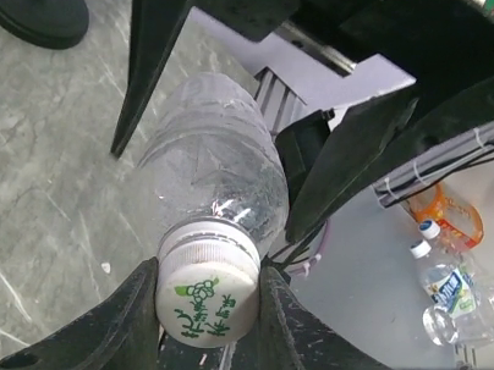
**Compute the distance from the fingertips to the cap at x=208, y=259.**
Close to 2.5 cm.

